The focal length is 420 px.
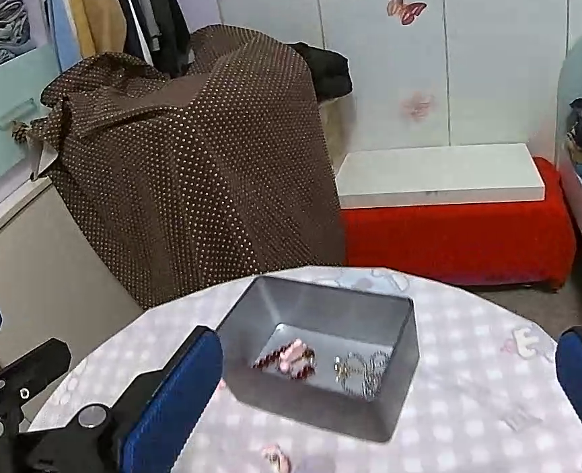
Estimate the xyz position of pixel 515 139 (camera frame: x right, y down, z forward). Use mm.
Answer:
(747, -328, 1227)

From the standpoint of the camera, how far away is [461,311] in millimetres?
357

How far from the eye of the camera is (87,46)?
0.930m

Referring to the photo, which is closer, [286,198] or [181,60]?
[286,198]

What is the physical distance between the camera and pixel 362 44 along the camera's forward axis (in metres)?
1.223

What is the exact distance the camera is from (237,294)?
466mm

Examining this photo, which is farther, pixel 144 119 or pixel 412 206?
pixel 412 206

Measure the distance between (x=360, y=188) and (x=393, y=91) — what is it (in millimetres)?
364

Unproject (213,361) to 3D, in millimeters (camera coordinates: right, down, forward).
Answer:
(-23, 35, 112)

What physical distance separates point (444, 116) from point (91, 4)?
3.797 feet

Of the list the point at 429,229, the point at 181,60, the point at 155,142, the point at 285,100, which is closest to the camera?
the point at 155,142

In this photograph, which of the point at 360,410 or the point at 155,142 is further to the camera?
the point at 155,142

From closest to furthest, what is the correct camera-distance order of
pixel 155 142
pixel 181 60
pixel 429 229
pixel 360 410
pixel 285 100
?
pixel 360 410
pixel 155 142
pixel 285 100
pixel 429 229
pixel 181 60

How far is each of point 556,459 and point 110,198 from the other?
3.001 ft

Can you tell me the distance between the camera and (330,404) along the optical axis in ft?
0.871

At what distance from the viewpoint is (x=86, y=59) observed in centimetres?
92.5

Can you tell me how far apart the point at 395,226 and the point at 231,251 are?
22.24 inches

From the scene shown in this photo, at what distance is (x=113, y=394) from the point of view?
384mm

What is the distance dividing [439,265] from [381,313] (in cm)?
95.2

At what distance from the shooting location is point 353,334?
1.179 feet

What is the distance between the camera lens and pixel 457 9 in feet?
3.450

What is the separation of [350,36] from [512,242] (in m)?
0.820

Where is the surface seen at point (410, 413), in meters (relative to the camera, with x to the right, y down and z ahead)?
(0.086, 0.138, 0.292)
